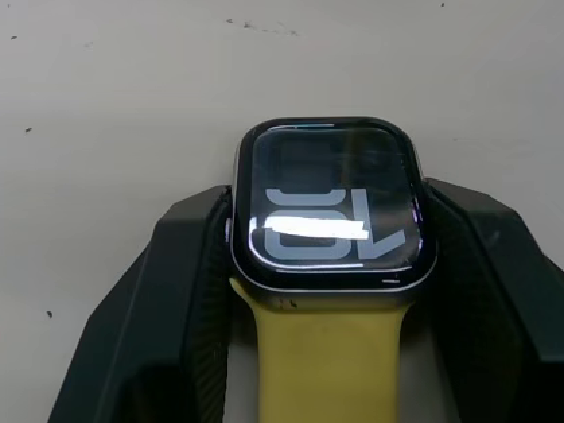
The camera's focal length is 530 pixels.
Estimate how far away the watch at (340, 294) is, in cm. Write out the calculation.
Real size ≈ 2.7 cm
Edge pixels: (238, 294), (416, 294)
Size in pixels = 416 − 238 = 178 px
Depth = focal length × real size ÷ size in pixels = 530 × 2.7 ÷ 178 = 8.0 cm
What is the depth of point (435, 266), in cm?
8.2
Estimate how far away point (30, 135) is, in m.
0.12
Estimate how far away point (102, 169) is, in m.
0.11
